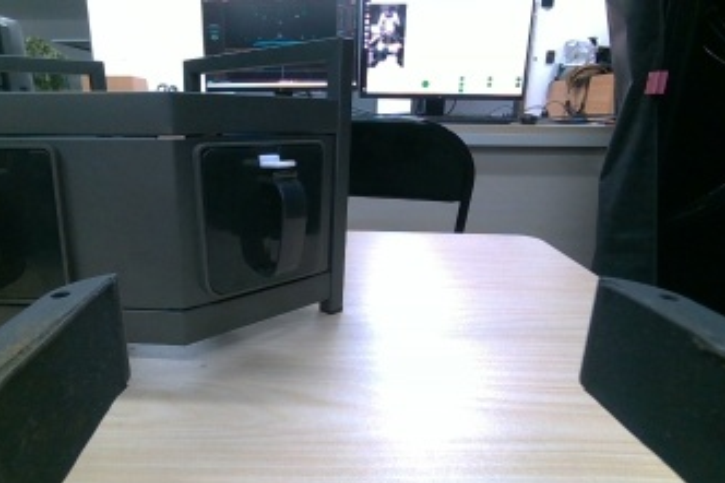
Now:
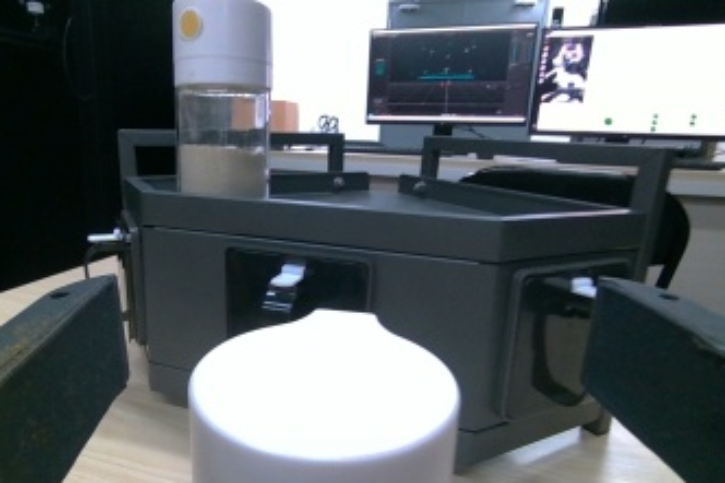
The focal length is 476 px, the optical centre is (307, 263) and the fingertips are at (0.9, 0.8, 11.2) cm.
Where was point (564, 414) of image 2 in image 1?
[287, 292]
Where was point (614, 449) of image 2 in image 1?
[343, 322]
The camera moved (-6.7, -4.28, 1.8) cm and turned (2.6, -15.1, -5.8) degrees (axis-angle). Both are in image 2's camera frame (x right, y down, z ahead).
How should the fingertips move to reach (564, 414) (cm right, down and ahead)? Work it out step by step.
In image 1: (287, 292)
Lens distortion: small
Corrected for the turn = (287, 292) rotated by (-2.6, 15.1, 5.8) degrees = (410, 319)
Disparity in x = 410 - 564 = -154 px
Pixels from centre = 410 - 307 = 103 px
Depth = (focal length * move right - pixels from centre * move ahead) / disparity = (476 * (-6.7) - 103 * 1.8) / (-154) = (-3189.2 - 185.4) / (-154) = -3374.6 / (-154) = 21.9 cm
Right of the camera = (x - centre x) * depth / focal length = (564 - 307) * 21.9 / 476 = 11.8 cm
Down from the camera = (y - centre y) * depth / focal length = (414 - 263) * 21.9 / 476 = 6.9 cm
Offset = (right, down, depth) - fingertips = (11.8, 6.9, 21.9) - (0.9, 0.8, 11.2) = (10.9, 6.1, 10.7) cm
Would closing now pinch that exact spot? no
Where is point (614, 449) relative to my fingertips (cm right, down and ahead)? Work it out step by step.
In image 1: (343, 322)
Lens distortion: small
Corrected for the turn = (343, 322) rotated by (-2.6, 15.1, 5.8) degrees = (468, 358)
Disparity in x = 468 - 614 = -146 px
Pixels from centre = 468 - 307 = 161 px
Depth = (focal length * move right - pixels from centre * move ahead) / disparity = (476 * (-6.7) - 161 * 1.8) / (-146) = (-3189.2 - 289.8) / (-146) = -3479 / (-146) = 23.8 cm
Right of the camera ~ 15.5 cm
Down from the camera ~ 9.4 cm
Offset = (right, down, depth) - fingertips = (15.5, 9.4, 23.8) - (0.9, 0.8, 11.2) = (14.6, 8.6, 12.6) cm
Would closing now pinch that exact spot? no
